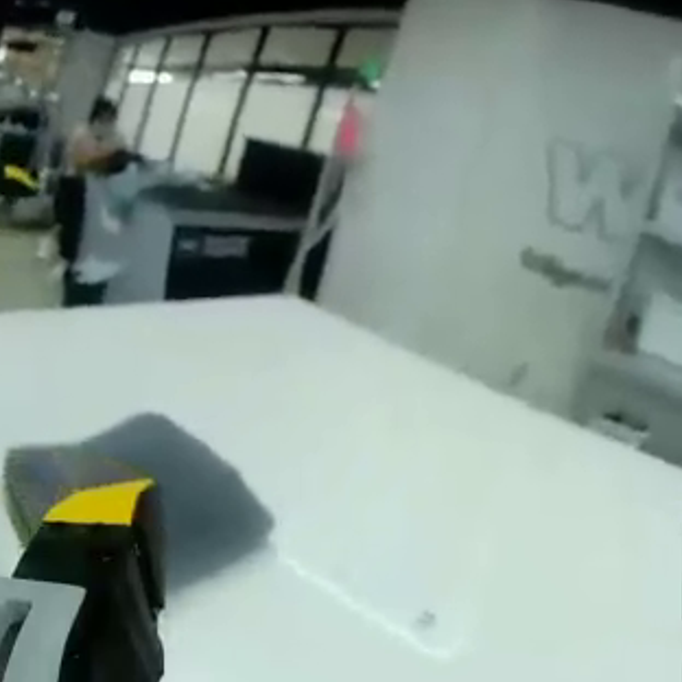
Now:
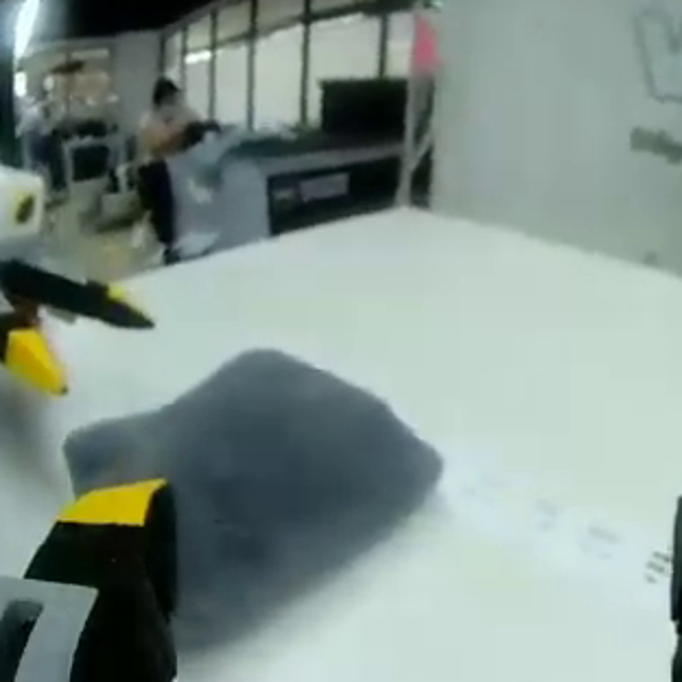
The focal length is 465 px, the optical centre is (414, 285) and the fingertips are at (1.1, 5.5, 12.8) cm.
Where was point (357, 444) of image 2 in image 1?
[215, 498]
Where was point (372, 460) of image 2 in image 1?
[221, 510]
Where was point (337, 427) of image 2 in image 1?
[203, 484]
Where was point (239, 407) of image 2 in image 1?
[136, 457]
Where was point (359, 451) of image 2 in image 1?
[216, 503]
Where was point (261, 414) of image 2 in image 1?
[151, 465]
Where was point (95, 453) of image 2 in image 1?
[32, 469]
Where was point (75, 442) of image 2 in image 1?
[14, 457]
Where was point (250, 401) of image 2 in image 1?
[143, 452]
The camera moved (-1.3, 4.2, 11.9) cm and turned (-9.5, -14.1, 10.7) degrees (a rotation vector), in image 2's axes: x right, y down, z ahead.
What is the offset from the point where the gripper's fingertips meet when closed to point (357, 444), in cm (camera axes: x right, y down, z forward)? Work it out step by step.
Same point in image 1: (215, 498)
Lens distortion: too large to triangulate
Estimated depth ~ 23.7 cm
Right of the camera ~ -3.0 cm
Down from the camera ~ 8.5 cm
Offset = (right, down, depth) - fingertips = (-3.0, 8.5, 23.7) - (1.1, 5.5, 12.8) = (-4.1, 3.0, 10.9) cm
Would closing now pinch that exact spot? no
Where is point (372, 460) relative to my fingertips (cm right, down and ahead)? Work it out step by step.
Same point in image 1: (221, 510)
Lens distortion: too large to triangulate
Estimated depth ~ 23.4 cm
Right of the camera ~ -2.2 cm
Down from the camera ~ 9.3 cm
Offset = (right, down, depth) - fingertips = (-2.2, 9.3, 23.4) - (1.1, 5.5, 12.8) = (-3.3, 3.8, 10.6) cm
Would closing now pinch that exact spot? no
